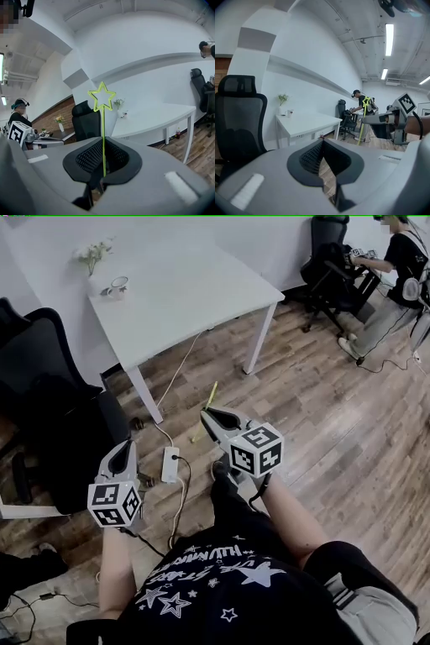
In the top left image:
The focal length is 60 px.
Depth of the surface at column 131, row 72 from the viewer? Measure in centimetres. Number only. 92.8
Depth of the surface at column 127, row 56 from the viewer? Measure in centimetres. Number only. 76.8
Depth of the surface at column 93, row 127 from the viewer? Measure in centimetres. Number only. 75.1
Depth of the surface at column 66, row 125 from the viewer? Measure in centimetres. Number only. 138.9
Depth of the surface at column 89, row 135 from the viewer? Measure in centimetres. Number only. 76.5
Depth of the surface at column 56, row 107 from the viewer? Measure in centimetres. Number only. 141.9
